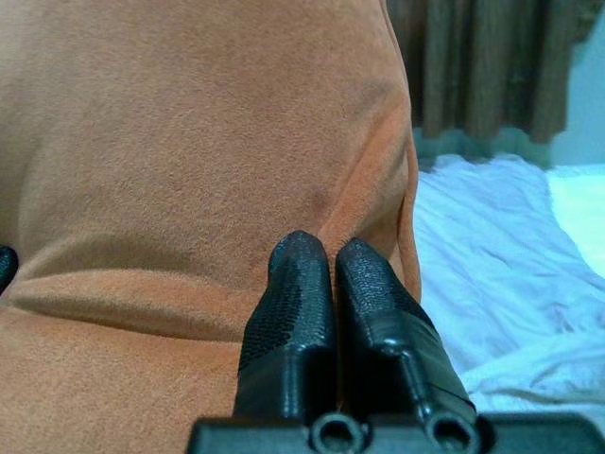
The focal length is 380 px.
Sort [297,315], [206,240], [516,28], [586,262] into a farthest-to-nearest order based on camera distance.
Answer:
1. [516,28]
2. [586,262]
3. [206,240]
4. [297,315]

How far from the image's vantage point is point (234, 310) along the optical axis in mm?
109

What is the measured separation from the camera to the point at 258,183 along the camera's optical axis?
116 mm

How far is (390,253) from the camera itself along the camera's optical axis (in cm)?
12.0

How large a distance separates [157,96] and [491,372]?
0.389 meters

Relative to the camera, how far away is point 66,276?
0.125 meters

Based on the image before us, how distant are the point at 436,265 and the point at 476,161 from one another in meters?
0.494

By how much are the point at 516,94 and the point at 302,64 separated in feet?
3.121

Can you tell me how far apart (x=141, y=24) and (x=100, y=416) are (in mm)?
119

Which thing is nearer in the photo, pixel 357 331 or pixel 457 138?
pixel 357 331

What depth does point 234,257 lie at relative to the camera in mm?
114

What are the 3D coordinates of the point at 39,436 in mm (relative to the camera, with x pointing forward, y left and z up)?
(103, 71, -57)

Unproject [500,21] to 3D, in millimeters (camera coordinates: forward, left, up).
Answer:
(826, -426, 434)

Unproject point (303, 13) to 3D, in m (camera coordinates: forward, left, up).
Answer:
(0.122, 0.000, 0.067)

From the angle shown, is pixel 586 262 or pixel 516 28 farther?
pixel 516 28

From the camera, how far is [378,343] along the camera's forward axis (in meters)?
0.061

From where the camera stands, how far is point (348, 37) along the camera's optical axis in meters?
0.122

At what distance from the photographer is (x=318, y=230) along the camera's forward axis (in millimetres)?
113

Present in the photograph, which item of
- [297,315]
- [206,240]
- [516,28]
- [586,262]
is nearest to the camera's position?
[297,315]

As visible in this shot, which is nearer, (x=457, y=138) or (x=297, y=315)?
(x=297, y=315)

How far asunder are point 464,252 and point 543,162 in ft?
1.847

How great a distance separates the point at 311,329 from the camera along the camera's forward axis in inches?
2.44

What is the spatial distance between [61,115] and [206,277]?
0.252 ft
